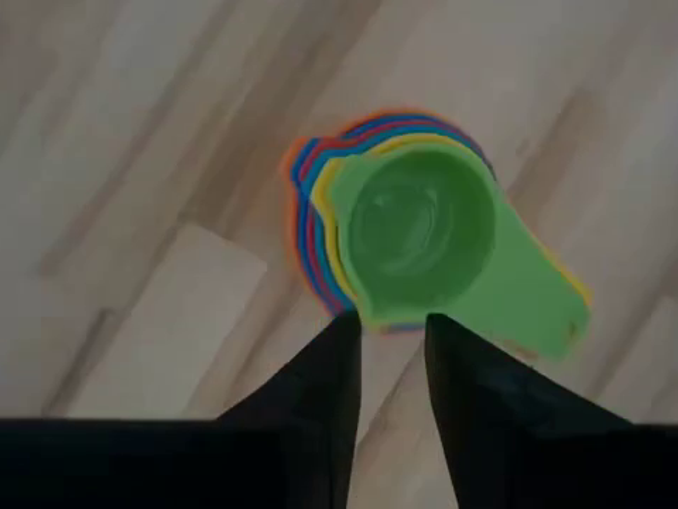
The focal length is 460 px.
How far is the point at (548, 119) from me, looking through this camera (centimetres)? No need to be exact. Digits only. 23
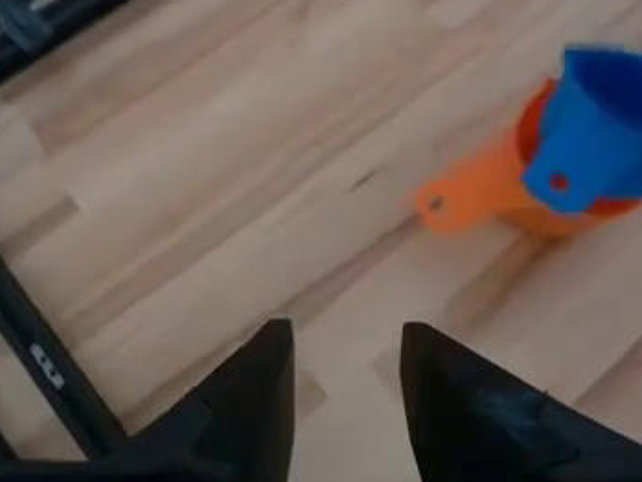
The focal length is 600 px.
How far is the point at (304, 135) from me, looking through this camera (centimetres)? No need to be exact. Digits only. 39
